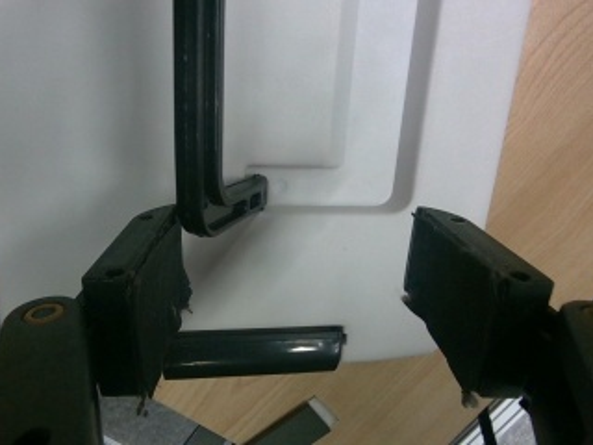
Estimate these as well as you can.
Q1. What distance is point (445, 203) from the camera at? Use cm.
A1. 15.0

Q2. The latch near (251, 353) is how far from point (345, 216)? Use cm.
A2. 6.1

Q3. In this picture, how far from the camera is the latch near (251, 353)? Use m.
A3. 0.148

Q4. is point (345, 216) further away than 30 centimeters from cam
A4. No.

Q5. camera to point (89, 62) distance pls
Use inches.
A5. 4.5

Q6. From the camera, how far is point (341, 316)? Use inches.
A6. 6.1

